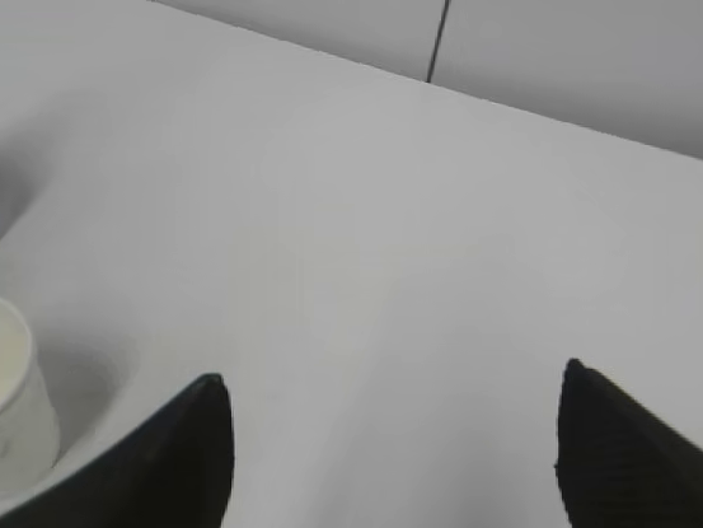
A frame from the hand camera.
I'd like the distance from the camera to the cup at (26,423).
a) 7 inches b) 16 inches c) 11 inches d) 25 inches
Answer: c
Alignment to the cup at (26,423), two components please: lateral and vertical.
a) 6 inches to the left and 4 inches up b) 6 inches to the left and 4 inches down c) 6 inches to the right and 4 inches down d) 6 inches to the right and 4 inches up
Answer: b
